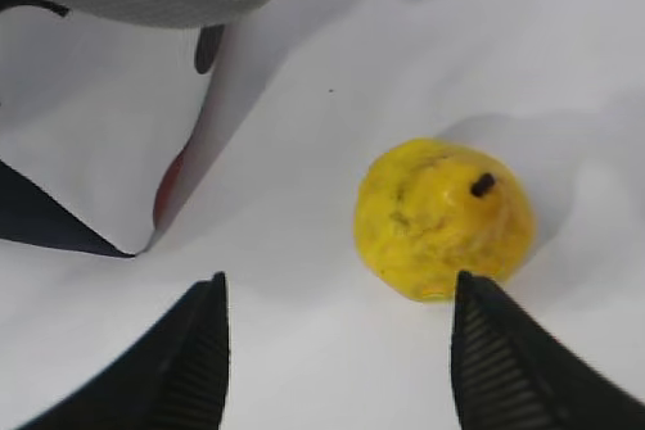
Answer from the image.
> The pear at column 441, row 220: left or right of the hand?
Right
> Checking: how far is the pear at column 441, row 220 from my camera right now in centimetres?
About 22.4 cm
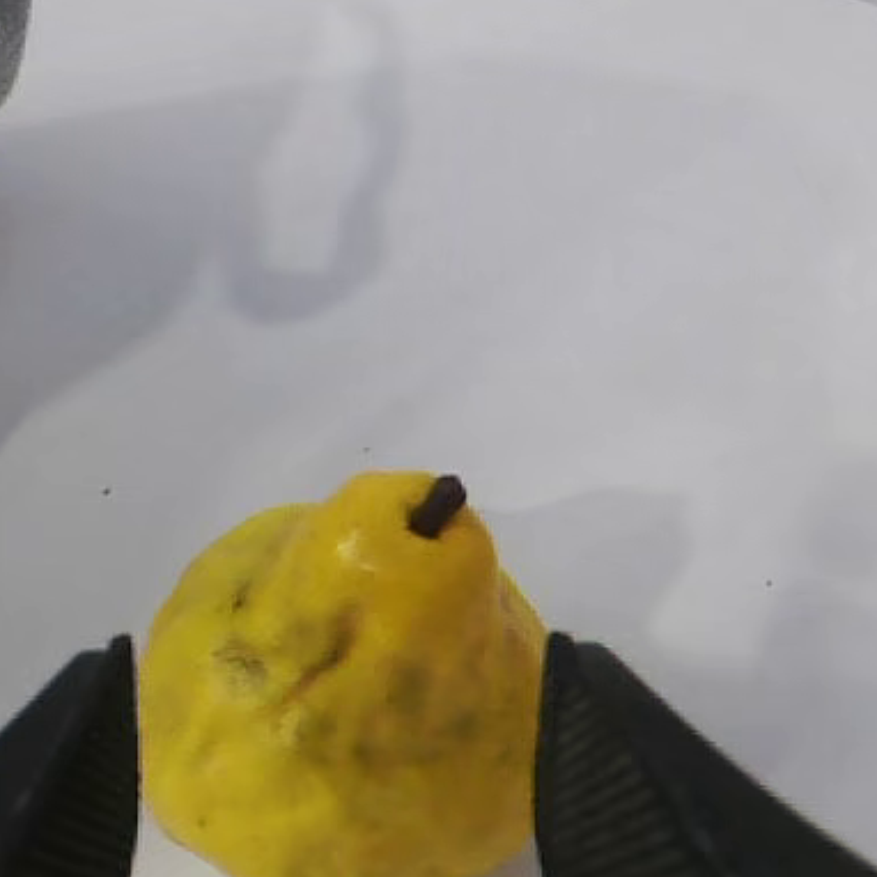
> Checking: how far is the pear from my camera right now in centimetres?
About 15.3 cm
